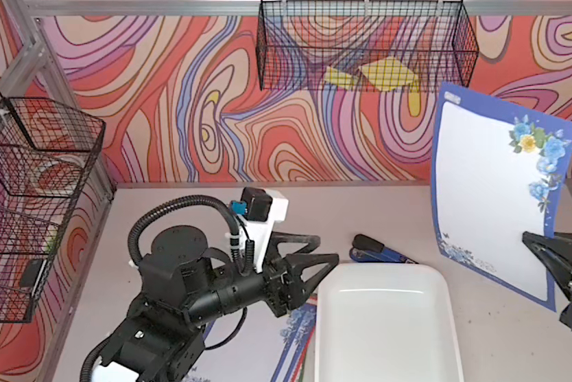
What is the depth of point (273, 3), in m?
0.892
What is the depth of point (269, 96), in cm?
108.6
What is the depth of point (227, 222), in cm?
54.3
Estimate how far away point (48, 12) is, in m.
0.920
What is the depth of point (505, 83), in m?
1.072
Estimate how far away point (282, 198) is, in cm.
57.2
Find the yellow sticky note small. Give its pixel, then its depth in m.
(346, 82), 0.851 m
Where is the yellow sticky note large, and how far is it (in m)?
(387, 74), 0.925 m
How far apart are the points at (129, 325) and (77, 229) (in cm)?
70.8
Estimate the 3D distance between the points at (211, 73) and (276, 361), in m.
0.597
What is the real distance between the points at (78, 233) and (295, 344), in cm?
57.8
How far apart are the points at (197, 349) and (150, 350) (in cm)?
5.2
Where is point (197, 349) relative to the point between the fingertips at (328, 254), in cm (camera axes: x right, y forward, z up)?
-14.3, -10.6, -9.8
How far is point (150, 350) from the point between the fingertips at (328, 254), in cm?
24.7
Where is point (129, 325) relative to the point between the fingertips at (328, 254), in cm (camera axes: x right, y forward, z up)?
-21.6, -10.7, -7.2
